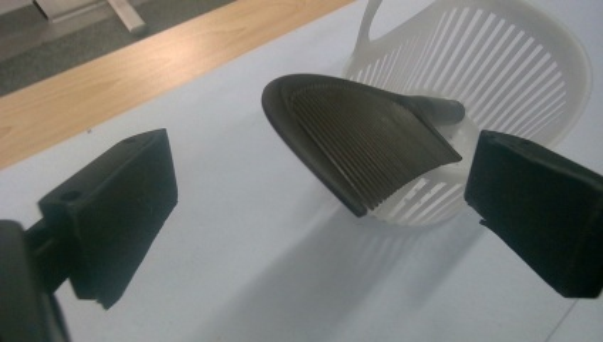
Question: I need to know if the black comb at x=360, y=143 is closer than 4.6 cm to the camera.
A. No
B. Yes
Answer: A

Question: Which is closer: the spot at pixel x=495, y=99, the spot at pixel x=512, y=141?
A. the spot at pixel x=495, y=99
B. the spot at pixel x=512, y=141
Answer: B

Question: Can you estimate how far the spot at pixel x=568, y=74 is from the black comb at x=360, y=143?
A. 138 cm
B. 65 cm
C. 31 cm
D. 15 cm
Answer: D

Question: distance from camera to the spot at pixel x=204, y=83?
A. 14 cm
B. 26 cm
Answer: B

Question: is the spot at pixel x=172, y=121 more distant from the lens than the spot at pixel x=568, y=74
A. No
B. Yes
Answer: B

Question: Estimate depth: the spot at pixel x=268, y=193.
A. 36 cm
B. 99 cm
C. 60 cm
D. 22 cm
Answer: D

Question: Could you check if the spot at pixel x=371, y=232 is closer to the camera than 35 cm?
A. No
B. Yes
Answer: B

